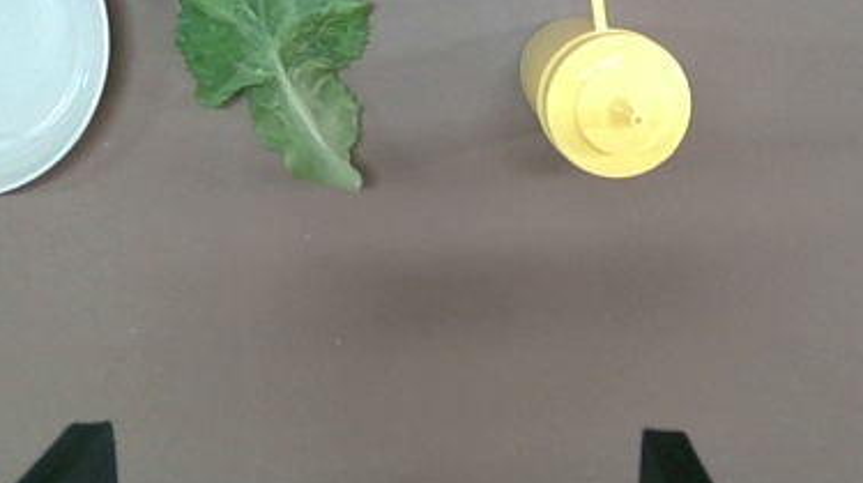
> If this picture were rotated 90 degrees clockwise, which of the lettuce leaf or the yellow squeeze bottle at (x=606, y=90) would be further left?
The yellow squeeze bottle
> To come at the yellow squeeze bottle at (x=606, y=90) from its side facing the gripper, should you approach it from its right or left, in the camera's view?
Left
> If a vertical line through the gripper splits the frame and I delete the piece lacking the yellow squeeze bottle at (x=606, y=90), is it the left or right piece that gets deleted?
Left
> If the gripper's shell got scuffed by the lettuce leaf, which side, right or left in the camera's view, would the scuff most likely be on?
Left
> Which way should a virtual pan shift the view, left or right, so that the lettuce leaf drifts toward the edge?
Right
